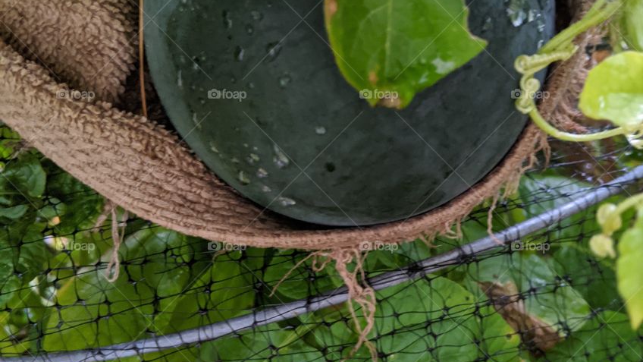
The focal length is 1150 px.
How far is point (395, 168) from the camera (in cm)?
55.0
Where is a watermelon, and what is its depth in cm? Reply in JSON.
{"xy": [305, 99], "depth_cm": 52.7}
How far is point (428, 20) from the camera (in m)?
0.488
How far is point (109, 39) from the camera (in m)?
0.582
